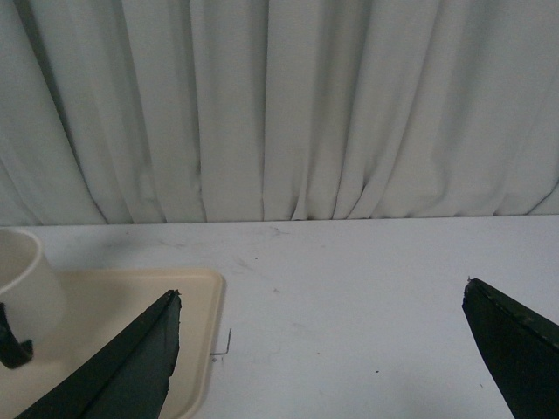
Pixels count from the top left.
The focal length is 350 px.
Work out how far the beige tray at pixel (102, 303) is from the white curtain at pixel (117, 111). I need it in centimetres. In the real scene, the beige tray at pixel (102, 303) and the white curtain at pixel (117, 111) are separated by 26 centimeters, point to point.
